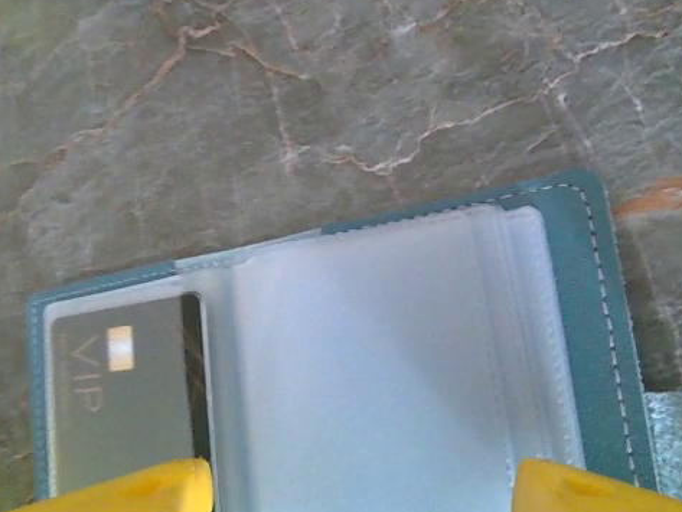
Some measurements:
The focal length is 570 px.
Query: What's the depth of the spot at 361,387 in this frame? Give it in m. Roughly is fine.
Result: 0.11 metres
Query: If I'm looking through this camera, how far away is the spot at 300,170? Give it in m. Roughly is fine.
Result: 0.14 metres
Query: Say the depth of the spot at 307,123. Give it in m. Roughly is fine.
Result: 0.14 metres
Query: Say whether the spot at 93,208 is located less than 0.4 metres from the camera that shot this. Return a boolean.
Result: True
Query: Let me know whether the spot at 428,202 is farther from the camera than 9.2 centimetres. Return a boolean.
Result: True
